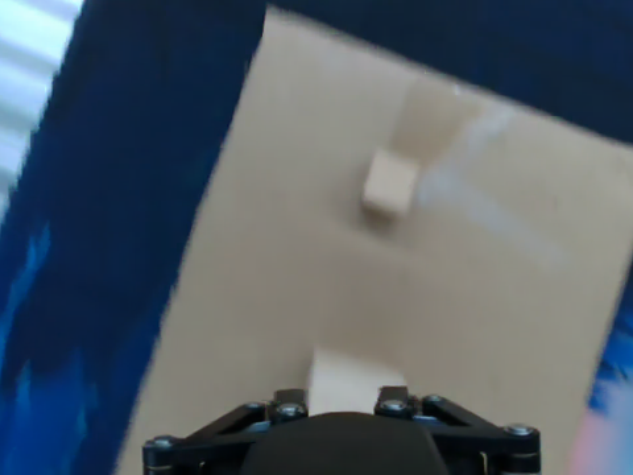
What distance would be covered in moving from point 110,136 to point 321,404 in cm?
23.1

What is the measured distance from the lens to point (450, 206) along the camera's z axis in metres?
0.41

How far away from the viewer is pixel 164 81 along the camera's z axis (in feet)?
1.37

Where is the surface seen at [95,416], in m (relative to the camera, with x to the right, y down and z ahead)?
(-0.148, 0.120, 0.409)

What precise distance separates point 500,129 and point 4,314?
36.2 centimetres

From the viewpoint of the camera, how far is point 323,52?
16.42 inches

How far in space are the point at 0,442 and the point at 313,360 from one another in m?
0.22

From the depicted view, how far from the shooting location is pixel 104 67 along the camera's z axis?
0.42 meters

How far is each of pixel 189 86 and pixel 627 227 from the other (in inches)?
12.68

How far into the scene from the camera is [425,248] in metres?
0.41

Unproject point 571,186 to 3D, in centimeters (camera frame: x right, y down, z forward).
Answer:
(18.0, -3.6, 41.3)

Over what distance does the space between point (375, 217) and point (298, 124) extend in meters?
0.08

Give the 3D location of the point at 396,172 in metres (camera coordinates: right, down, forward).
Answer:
(0.051, -0.042, 0.379)

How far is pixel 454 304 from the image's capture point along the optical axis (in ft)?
1.34

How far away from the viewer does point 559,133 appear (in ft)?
1.36

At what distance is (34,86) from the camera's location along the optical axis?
418 mm

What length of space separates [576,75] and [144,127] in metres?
0.30

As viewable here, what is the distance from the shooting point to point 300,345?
406 mm
